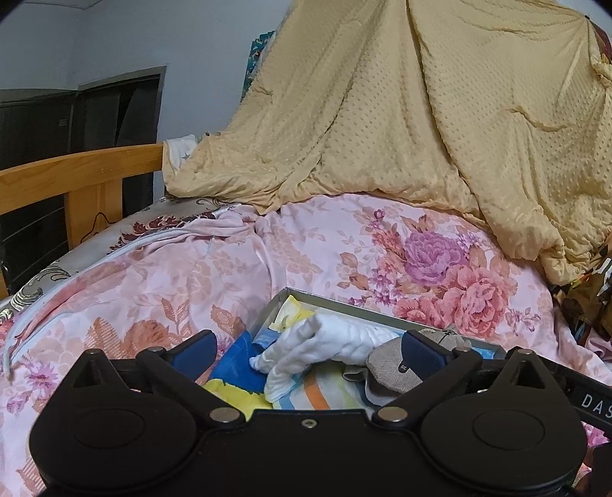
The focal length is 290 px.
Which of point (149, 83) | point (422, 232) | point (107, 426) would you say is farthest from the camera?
point (149, 83)

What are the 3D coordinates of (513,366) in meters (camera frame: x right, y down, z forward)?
(0.070, 0.035, 0.075)

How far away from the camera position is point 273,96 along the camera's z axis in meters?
0.778

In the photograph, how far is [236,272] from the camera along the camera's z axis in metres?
0.329

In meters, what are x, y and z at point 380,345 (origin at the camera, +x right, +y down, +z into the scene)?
(0.054, 0.061, 0.209)

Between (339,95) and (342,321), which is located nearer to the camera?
(342,321)

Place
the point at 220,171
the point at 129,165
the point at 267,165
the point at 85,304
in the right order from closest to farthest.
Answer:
1. the point at 85,304
2. the point at 129,165
3. the point at 220,171
4. the point at 267,165

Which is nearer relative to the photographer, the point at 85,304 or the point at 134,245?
the point at 85,304

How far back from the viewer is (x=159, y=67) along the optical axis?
100.3cm

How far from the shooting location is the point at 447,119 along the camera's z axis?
0.612 metres

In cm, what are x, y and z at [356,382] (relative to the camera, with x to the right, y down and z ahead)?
(3.6, 9.1, 20.8)

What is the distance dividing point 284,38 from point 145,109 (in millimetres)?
832

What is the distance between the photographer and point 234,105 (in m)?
1.002

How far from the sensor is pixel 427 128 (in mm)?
630

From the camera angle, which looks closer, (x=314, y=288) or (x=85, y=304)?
(x=85, y=304)

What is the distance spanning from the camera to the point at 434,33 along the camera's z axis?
0.620 m

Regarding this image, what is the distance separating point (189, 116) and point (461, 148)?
1.084 metres

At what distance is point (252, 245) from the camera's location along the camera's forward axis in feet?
1.270

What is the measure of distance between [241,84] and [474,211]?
0.979 meters

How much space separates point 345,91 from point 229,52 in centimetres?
65.8

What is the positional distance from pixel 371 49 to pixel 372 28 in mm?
126

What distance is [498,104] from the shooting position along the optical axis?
2.038 feet

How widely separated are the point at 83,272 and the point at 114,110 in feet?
5.365
